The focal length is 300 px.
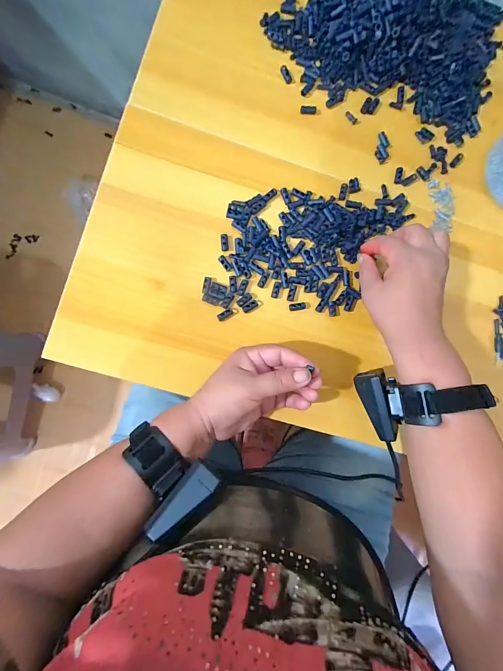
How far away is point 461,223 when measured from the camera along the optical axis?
375 millimetres

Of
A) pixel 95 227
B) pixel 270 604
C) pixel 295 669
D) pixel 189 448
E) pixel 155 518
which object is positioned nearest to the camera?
pixel 295 669

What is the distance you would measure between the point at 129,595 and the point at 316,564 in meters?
0.135

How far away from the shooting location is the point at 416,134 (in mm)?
374

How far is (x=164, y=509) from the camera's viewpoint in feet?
0.819

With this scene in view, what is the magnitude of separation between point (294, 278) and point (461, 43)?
0.360 metres

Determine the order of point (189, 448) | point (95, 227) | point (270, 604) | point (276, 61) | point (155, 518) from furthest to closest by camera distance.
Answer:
point (276, 61), point (95, 227), point (189, 448), point (155, 518), point (270, 604)

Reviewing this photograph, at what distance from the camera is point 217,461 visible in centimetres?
41.7

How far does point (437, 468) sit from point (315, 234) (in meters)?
0.261

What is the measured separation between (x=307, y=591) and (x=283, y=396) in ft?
0.530

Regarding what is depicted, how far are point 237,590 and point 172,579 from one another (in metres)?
0.042

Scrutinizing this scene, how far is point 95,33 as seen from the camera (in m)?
0.610

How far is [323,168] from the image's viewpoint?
36.2cm

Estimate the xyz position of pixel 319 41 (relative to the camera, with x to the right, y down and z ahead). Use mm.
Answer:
(79, -342, 353)

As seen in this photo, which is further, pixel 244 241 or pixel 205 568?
pixel 244 241

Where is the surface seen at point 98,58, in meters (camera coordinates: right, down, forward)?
(-0.324, -0.586, 0.644)

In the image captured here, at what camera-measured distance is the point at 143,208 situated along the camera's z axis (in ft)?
1.106

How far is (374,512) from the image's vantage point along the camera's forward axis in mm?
409

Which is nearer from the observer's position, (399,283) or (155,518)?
(155,518)

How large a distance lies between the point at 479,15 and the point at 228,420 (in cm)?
57.9

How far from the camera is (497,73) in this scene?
0.387 metres

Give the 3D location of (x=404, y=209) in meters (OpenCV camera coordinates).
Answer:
(0.184, -0.152, 0.366)

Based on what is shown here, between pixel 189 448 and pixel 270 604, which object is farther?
pixel 189 448
